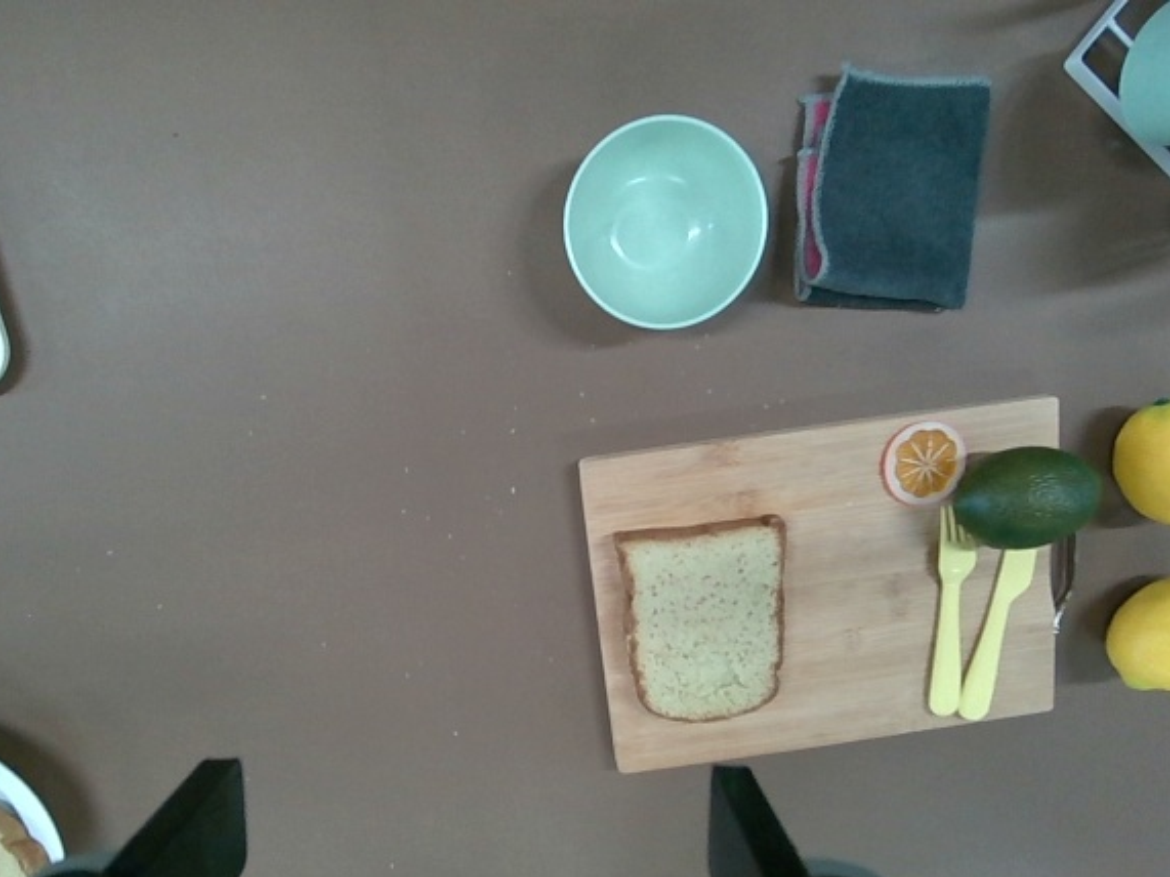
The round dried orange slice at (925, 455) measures 2.2 in across.
